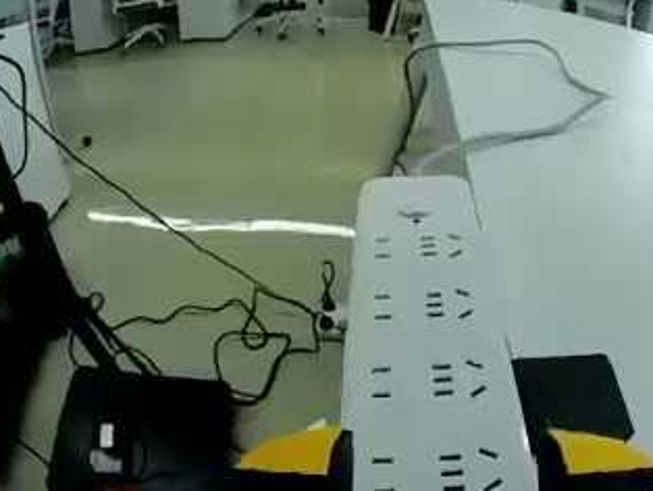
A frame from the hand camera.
Any idea how far the surface at (288, 298) is from the surface at (589, 163)? About 98.2 centimeters
From this vantage point, how far off is the surface at (485, 38)? About 62.3 centimeters
How far from the camera would you say the surface at (589, 163) is? About 32.4 centimeters
If I'm looking through this camera, how far away is the surface at (649, 48)? About 74.1 centimeters
Tell me which of the surface at (167, 179) and the surface at (371, 336) is more distant from the lens. The surface at (167, 179)
